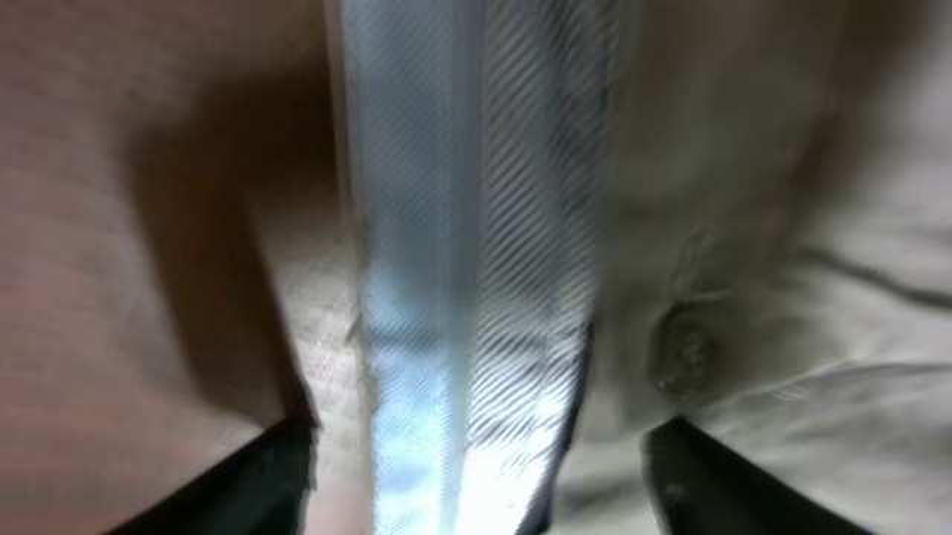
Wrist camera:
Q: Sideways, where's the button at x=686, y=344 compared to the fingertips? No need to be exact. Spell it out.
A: Right by four centimetres
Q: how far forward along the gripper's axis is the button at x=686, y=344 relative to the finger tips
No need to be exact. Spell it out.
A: One centimetre
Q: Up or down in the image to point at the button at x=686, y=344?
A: Up
